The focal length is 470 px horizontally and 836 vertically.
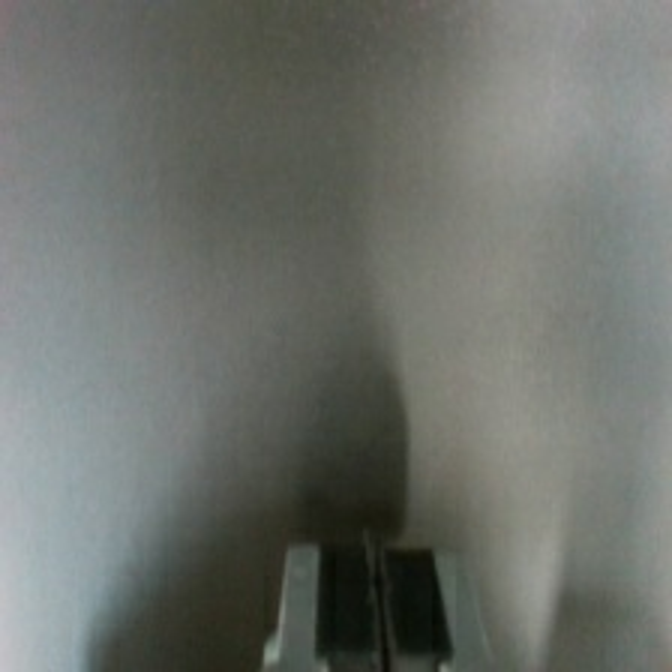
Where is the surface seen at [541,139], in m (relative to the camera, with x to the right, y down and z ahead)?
(0.033, -0.017, 0.077)

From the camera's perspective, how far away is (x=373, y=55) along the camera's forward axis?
73 millimetres

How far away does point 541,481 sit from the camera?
0.291ft

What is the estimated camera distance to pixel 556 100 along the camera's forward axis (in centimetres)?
7.6

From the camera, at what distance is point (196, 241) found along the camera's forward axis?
0.077m

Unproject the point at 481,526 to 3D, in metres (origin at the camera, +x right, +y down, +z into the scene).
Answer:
(0.027, 0.021, 0.090)

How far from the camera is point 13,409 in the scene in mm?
80

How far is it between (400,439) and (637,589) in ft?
0.172

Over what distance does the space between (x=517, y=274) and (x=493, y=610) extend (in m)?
0.038

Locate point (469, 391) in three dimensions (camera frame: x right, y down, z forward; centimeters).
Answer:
(2.3, 0.6, 8.5)

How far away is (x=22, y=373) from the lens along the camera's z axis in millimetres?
79

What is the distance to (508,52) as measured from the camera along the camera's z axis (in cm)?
7.4

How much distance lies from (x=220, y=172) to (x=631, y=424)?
7.8 centimetres

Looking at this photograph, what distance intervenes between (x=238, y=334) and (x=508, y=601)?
6.0 centimetres

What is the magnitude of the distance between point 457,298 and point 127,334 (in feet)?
0.183

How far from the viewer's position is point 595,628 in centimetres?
9.6

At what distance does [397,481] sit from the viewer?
0.087 metres

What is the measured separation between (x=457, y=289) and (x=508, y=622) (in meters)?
0.041
